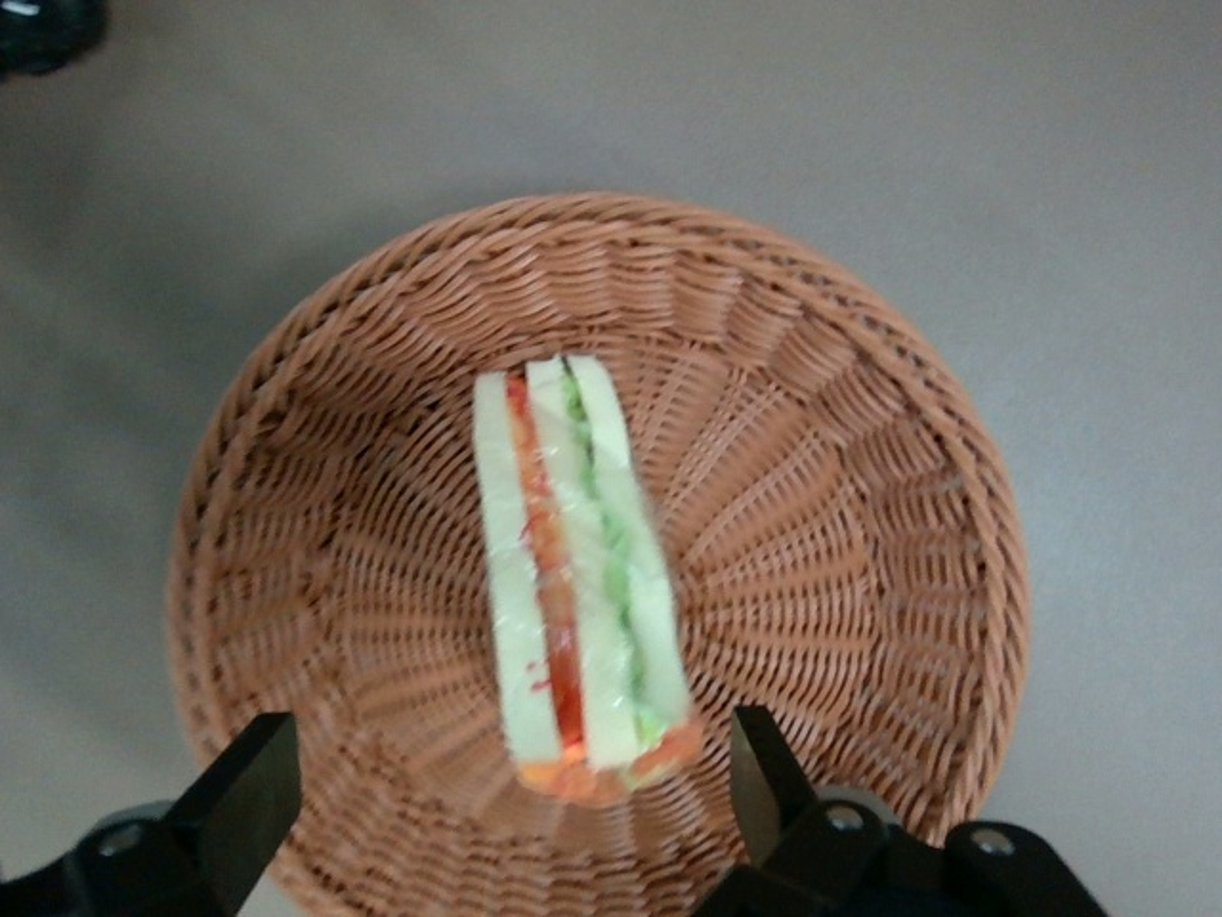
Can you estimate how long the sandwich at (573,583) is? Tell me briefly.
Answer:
5.8 inches.
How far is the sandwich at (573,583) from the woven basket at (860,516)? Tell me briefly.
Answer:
About 5.3 inches apart.
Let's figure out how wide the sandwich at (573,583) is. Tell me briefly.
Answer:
Just about 2.0 inches.
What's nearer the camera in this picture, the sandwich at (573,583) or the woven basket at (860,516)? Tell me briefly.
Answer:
Should be the sandwich.
